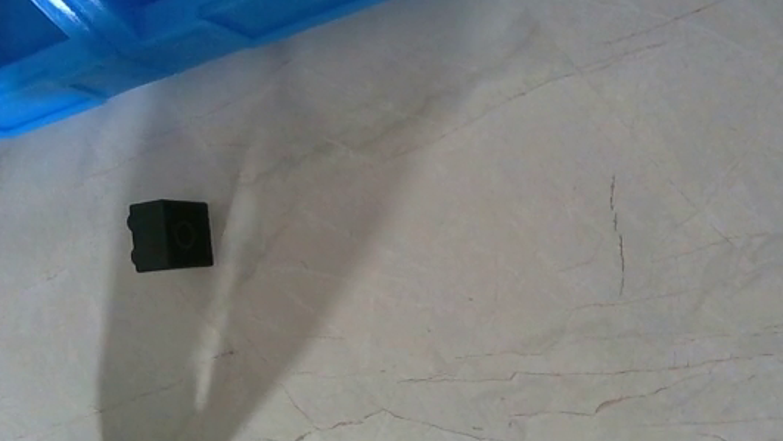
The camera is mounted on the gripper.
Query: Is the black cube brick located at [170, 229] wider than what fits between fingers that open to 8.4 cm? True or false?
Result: false
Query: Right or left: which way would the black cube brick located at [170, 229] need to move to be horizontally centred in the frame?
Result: right
